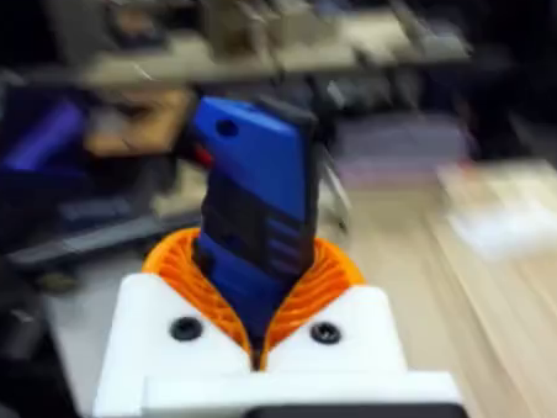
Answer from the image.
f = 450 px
Could you figure out which of the surface at <69, 86> and the surface at <492, 303> is farther away?
Answer:
surface at <69, 86>
Could you figure out which of the surface at <182, 69> and the surface at <136, 165> is farther away?
Answer:
surface at <182, 69>
